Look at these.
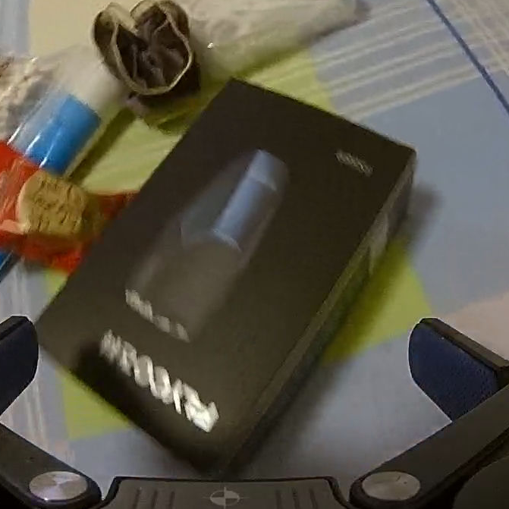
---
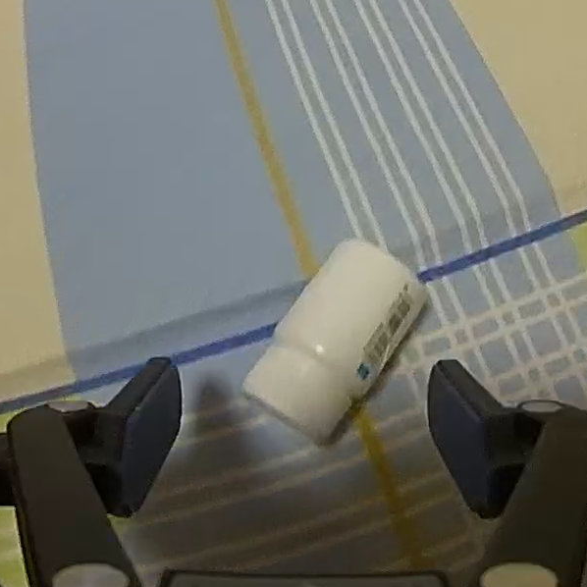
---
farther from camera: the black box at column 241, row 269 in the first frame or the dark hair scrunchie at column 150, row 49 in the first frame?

dark hair scrunchie

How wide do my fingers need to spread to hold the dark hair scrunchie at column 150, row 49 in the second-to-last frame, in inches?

1.6

